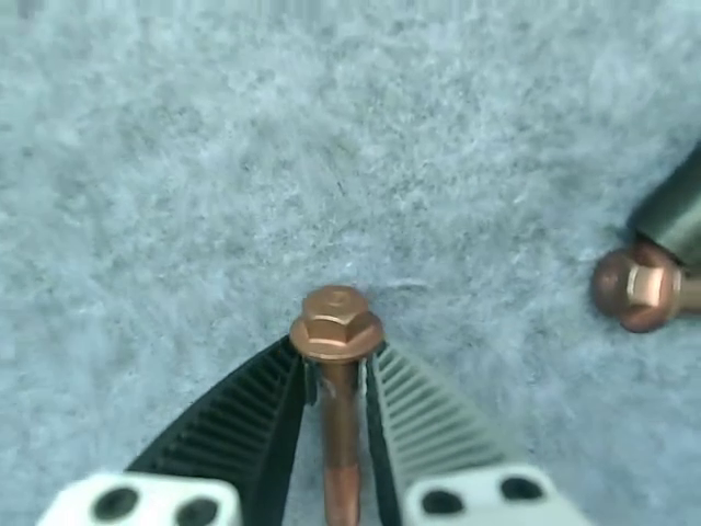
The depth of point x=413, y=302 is 12 cm.
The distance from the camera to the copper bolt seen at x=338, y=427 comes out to 12 cm.
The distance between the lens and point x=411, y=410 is 10 cm.
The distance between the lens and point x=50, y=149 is 11 cm.
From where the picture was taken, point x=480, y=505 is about 7 cm away.
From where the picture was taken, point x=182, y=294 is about 12 cm away.
